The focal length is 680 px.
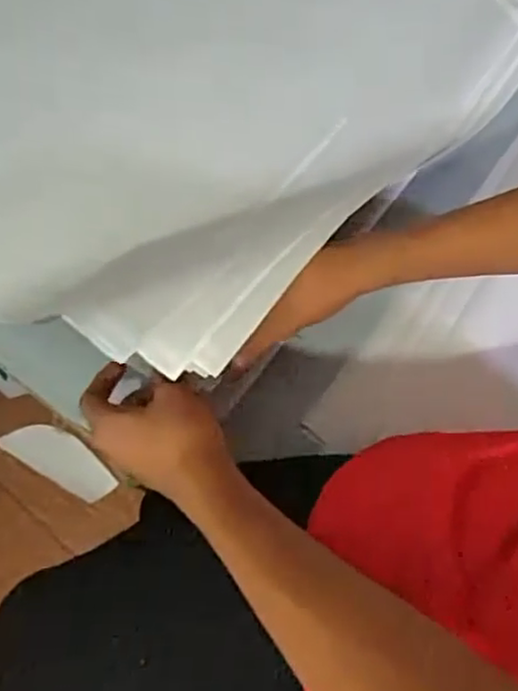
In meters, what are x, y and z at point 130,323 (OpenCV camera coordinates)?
(-0.083, -0.016, 0.460)

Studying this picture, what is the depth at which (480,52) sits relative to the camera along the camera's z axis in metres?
0.65

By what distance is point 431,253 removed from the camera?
45.1 centimetres

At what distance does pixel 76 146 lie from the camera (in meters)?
0.67

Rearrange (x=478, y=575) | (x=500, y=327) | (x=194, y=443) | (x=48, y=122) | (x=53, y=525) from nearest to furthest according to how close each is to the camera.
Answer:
(x=478, y=575), (x=194, y=443), (x=500, y=327), (x=48, y=122), (x=53, y=525)

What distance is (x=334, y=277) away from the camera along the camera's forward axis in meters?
0.47

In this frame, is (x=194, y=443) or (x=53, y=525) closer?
(x=194, y=443)

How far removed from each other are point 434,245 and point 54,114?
16.64 inches

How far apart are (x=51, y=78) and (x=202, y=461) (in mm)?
464

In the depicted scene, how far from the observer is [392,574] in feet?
1.30

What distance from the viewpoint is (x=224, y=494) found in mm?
401

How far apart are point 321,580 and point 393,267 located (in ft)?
0.70

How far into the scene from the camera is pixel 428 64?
2.113 ft

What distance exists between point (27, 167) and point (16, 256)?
0.11m

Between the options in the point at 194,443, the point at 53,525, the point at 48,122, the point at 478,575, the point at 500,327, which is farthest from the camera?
the point at 53,525

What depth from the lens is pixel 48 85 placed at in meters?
0.68

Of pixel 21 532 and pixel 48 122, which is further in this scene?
pixel 21 532

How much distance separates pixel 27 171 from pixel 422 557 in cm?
50.0

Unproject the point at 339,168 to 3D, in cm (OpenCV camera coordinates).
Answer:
(7.2, -16.0, 59.2)

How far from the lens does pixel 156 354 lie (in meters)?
0.46

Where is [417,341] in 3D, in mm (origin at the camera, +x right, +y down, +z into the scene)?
(132, -4, 554)

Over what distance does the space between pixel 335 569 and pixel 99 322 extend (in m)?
0.22

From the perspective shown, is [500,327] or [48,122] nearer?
[500,327]
